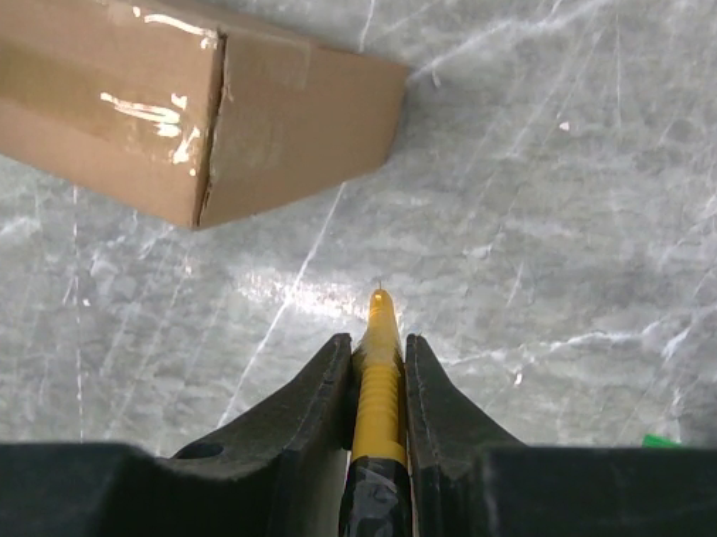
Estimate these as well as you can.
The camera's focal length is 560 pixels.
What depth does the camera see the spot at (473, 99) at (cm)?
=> From the lens, the spot at (473, 99) is about 31.4 cm away.
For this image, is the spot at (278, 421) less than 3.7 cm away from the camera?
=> No.
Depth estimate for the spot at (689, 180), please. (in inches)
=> The range from the camera to the spot at (689, 180) is 11.2 in.
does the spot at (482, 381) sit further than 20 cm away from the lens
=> Yes.
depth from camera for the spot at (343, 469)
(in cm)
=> The depth of the spot at (343, 469) is 10.9 cm.
